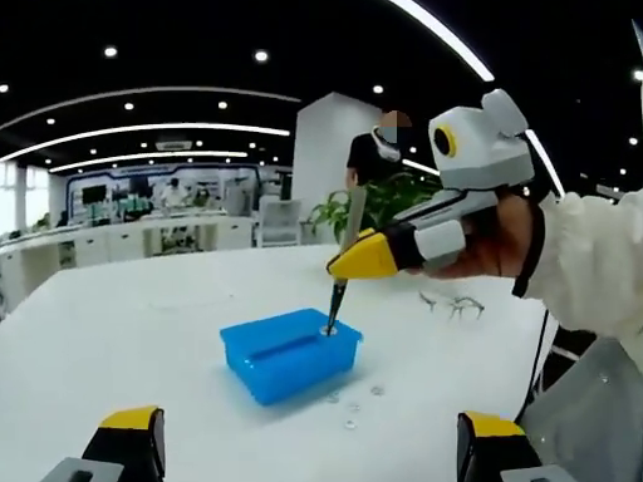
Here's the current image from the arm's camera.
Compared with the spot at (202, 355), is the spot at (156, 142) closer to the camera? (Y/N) N.
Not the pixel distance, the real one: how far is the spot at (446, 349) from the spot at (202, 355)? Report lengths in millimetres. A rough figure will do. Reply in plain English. The estimated distance from the spot at (202, 355) to the spot at (446, 349) is 412 mm.
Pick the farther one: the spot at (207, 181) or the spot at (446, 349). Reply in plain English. Between the spot at (207, 181) and the spot at (446, 349), the greater distance from the camera belongs to the spot at (207, 181).
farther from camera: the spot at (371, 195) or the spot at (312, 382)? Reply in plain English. Measured from the camera, the farther of the spot at (371, 195) and the spot at (312, 382) is the spot at (371, 195).
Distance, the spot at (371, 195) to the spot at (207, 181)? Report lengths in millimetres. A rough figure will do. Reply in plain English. distance from the spot at (371, 195) to the spot at (207, 181) is roughly 5261 mm
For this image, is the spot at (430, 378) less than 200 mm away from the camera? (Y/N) N.
